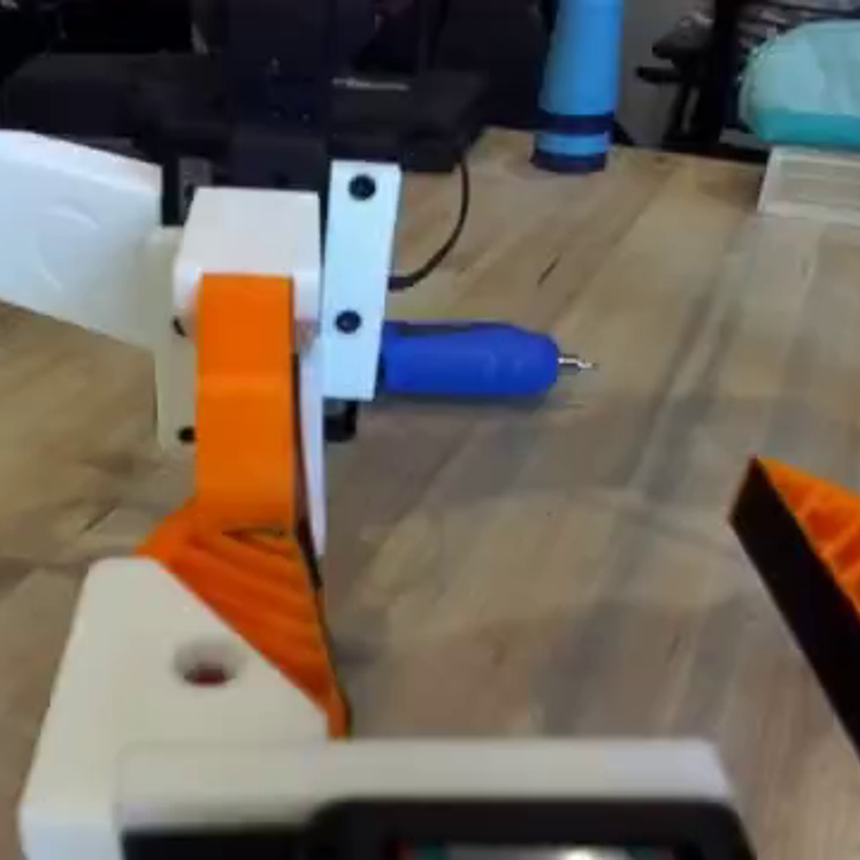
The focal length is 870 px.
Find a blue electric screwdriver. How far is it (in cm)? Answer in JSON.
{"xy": [445, 359], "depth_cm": 50.4}
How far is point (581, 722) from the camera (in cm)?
34.1
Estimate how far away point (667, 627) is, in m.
0.380
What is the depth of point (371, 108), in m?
0.844
